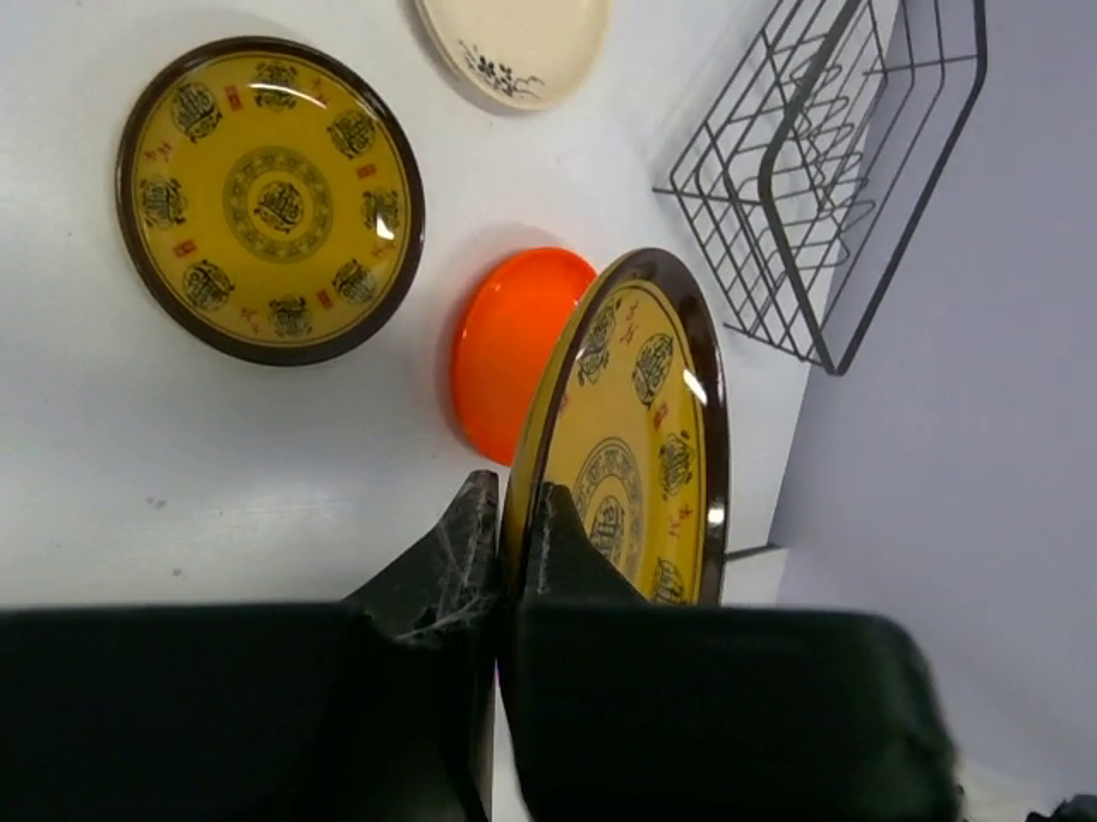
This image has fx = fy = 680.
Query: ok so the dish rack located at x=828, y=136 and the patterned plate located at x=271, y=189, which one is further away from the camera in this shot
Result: The dish rack
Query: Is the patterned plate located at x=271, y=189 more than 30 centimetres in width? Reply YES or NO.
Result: NO
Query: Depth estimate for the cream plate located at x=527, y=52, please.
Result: 41.0 centimetres
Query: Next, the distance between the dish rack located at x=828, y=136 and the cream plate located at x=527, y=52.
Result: 43.1 centimetres
